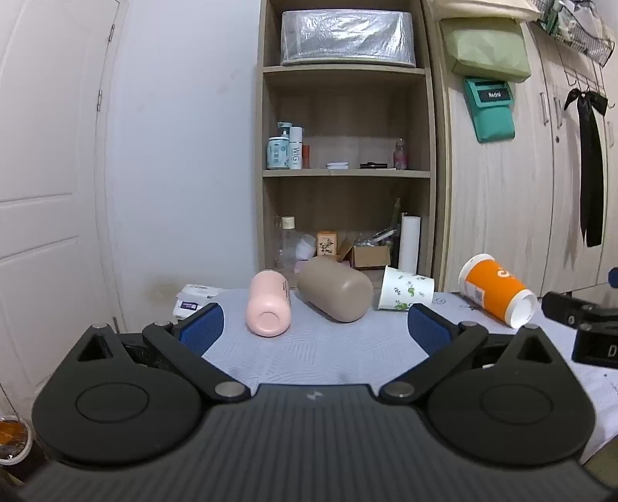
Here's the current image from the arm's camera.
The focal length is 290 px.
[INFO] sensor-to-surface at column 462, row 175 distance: 0.658 m
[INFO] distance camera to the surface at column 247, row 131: 1.074 m
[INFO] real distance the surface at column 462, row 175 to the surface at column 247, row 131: 0.813 m
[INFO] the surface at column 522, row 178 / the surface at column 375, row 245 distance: 0.522 m
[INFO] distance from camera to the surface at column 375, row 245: 0.942 m
